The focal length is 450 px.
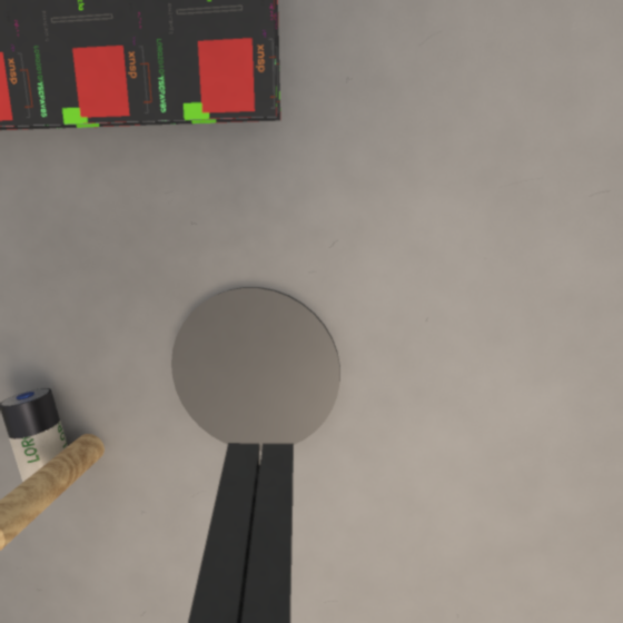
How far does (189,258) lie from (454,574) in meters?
0.23

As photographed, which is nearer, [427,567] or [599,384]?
[599,384]

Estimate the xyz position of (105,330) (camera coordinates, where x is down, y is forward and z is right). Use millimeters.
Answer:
(11, 253, -117)

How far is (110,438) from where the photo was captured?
0.27m

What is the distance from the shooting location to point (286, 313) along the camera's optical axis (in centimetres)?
23.4

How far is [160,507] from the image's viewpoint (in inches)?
10.83

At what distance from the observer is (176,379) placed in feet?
0.82

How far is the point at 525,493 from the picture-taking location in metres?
0.24

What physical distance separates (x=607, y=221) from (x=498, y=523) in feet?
0.55

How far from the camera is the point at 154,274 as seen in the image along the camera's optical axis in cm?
24.2

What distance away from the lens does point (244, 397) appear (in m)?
0.25

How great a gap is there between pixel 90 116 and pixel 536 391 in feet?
0.86

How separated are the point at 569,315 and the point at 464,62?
0.13 meters

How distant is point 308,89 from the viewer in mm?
213

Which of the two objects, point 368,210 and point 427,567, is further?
point 427,567

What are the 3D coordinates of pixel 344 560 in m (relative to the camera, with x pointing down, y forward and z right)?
(0.149, 0.268, 0.020)
